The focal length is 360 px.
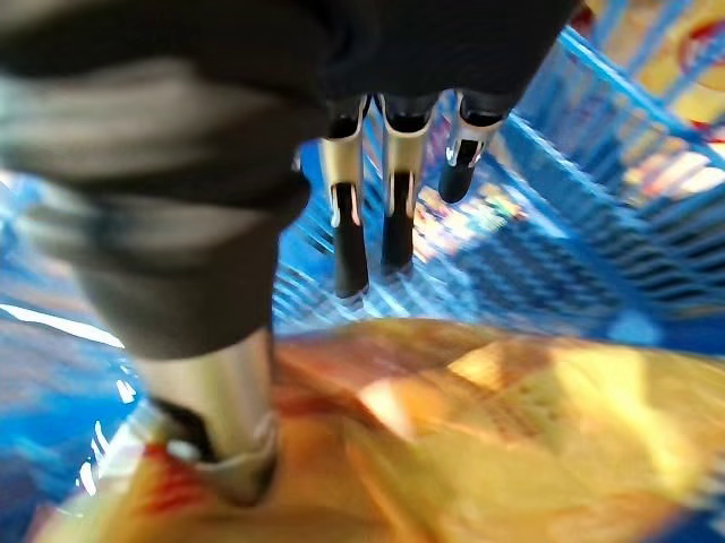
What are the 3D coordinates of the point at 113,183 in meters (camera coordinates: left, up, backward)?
(0.031, 0.014, -0.048)

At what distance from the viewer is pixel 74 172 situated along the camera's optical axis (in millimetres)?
46

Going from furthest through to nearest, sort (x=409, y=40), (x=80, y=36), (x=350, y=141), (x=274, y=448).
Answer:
(x=350, y=141) > (x=274, y=448) > (x=409, y=40) > (x=80, y=36)

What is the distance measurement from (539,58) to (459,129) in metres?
0.058

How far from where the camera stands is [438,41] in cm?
6.0

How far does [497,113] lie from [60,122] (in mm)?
115

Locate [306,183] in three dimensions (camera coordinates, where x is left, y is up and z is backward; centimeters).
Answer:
(0.7, 1.9, -6.4)

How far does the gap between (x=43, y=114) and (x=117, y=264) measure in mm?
21

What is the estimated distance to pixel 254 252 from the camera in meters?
0.061

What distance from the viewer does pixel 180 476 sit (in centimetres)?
7.4

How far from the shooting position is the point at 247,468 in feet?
0.262

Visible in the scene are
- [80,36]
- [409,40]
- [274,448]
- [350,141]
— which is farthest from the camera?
[350,141]

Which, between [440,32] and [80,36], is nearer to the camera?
[80,36]

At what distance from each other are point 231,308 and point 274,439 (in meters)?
0.038

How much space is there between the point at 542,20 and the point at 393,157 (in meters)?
0.074

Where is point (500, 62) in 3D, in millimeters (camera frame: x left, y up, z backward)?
(-30, 43, -69)

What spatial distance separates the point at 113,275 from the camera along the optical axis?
55mm

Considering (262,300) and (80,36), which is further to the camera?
(262,300)

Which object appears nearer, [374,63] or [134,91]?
[134,91]

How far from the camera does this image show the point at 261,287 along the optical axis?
0.220ft

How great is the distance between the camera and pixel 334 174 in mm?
138

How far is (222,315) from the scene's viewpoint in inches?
2.53
